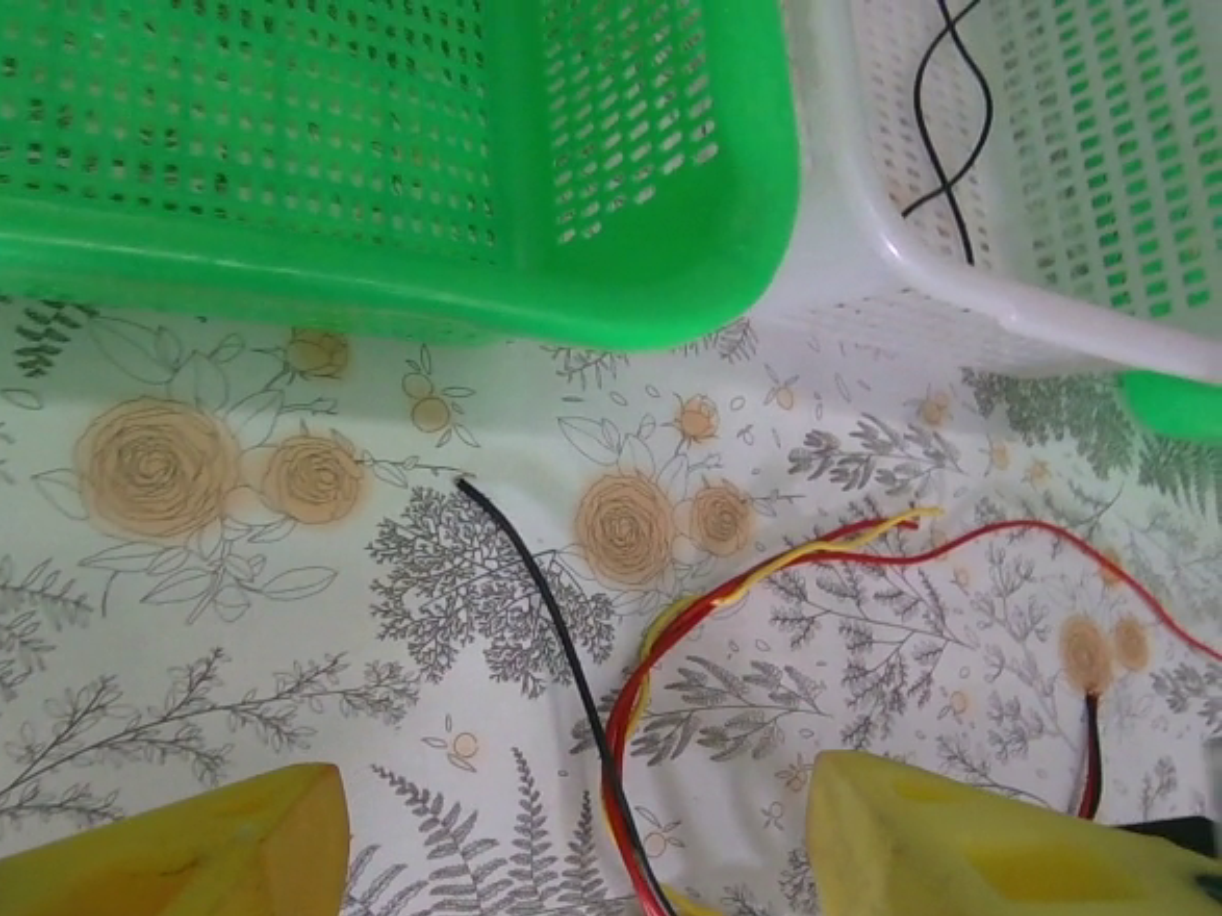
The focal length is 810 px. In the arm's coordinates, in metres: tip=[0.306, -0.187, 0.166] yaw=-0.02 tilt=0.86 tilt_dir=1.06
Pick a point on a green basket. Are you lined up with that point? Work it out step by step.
Green basket: at (567, 171)
Going straight down, the gripper lands at: (313, 763)
Gap right in the picture ≈ 0.063 m
Gap up in the picture ≈ 0.189 m
Picture right, in the arm's axes = (cos(yaw), sin(yaw)) = (cos(-0.02), sin(-0.02)) = (1.000, -0.020)
Picture up, in the arm's axes = (-sin(yaw), cos(yaw)) = (0.020, 1.000)
Move = gap right × picture right + gap up × picture up = 0.063 × (1.000, -0.020) + 0.189 × (0.020, 1.000) = (0.067, 0.188) m
Goal = tip + move = (0.306, -0.187) + (0.067, 0.188) = (0.373, 0.001) m
Length of the move = √(0.067² + 0.188²) = 0.200 m
Lined up (within 0.02 m)? 0.200 ≥ 0.02, so no
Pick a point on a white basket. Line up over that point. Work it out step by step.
White basket: at (1089, 196)
Going straight down, the gripper lands at: (313, 763)
Gap right in the picture ≈ 0.338 m
Gap up in the picture ≈ 0.257 m
Picture right, in the arm's axes = (cos(yaw), sin(yaw)) = (cos(-0.02), sin(-0.02)) = (1.000, -0.020)
Picture up, in the arm's axes = (-sin(yaw), cos(yaw)) = (0.020, 1.000)
Move = gap right × picture right + gap up × picture up = 0.338 × (1.000, -0.020) + 0.257 × (0.020, 1.000) = (0.343, 0.250) m
Goal = tip + move = (0.306, -0.187) + (0.343, 0.250) = (0.649, 0.063) m
Length of the move = √(0.343² + 0.250²) = 0.424 m
Lined up before moving (within 0.02 m)? 0.424 ≥ 0.02, so no
